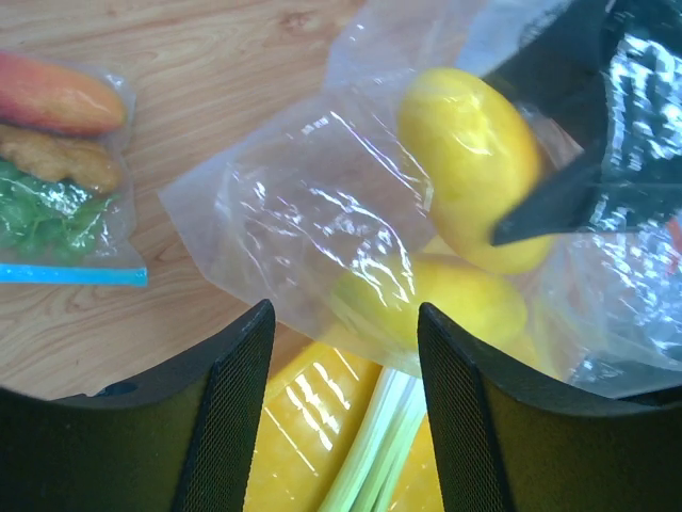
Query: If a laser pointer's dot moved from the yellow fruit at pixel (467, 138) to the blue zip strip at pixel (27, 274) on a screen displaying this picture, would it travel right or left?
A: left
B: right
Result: A: left
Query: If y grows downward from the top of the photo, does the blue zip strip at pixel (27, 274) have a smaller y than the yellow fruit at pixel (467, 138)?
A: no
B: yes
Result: A: no
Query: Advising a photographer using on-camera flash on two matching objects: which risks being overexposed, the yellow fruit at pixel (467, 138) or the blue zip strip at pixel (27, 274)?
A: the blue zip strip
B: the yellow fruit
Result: B: the yellow fruit
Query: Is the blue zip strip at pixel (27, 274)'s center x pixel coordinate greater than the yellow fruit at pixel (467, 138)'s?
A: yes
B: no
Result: B: no
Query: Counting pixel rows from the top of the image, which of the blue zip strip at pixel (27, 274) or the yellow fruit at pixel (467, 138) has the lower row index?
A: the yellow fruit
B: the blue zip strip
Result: A: the yellow fruit
